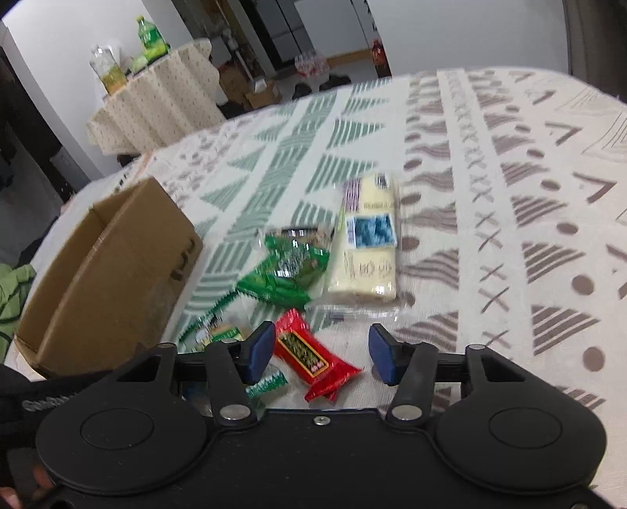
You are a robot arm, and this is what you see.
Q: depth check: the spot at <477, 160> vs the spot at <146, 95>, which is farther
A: The spot at <146, 95>
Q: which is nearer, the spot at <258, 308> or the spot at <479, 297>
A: The spot at <479, 297>
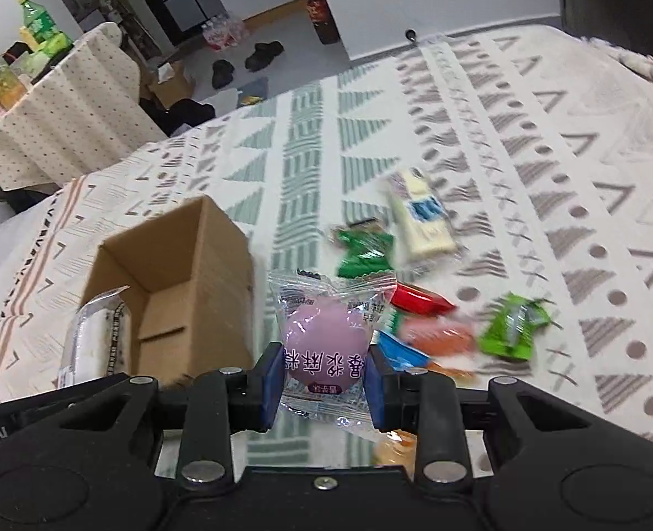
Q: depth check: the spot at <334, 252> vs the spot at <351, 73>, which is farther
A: The spot at <351, 73>
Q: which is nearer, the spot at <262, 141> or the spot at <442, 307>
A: The spot at <442, 307>
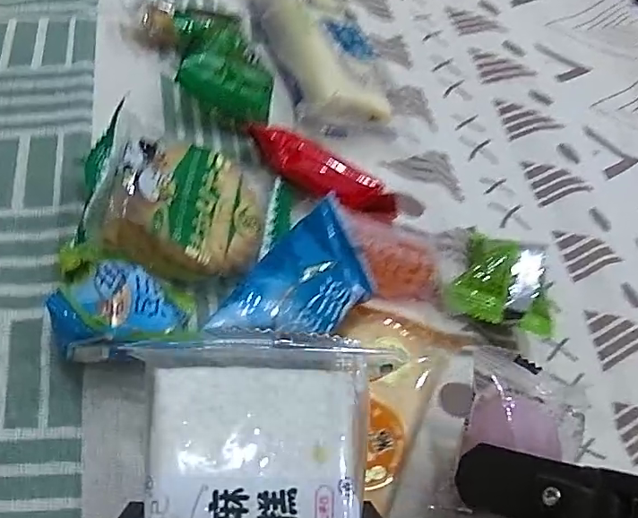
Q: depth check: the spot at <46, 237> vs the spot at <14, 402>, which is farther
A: The spot at <46, 237>
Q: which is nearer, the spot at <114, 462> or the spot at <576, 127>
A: The spot at <114, 462>
